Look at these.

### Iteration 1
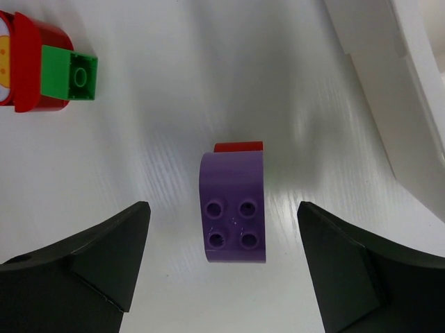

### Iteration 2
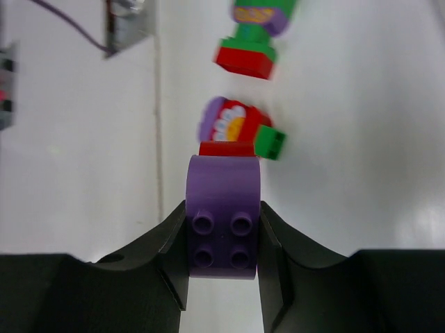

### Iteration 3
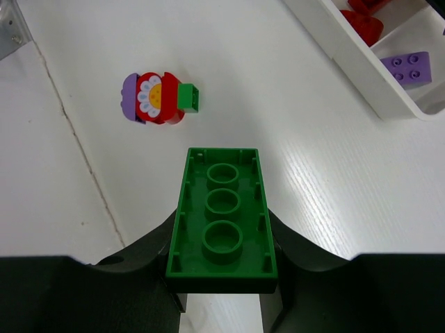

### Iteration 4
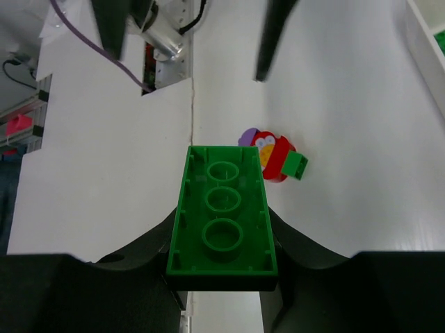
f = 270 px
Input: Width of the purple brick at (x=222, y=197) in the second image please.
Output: 0.030 m
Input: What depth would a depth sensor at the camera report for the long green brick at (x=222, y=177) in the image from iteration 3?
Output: 0.120 m
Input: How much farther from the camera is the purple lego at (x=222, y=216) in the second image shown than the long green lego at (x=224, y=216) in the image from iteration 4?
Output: 0.020 m
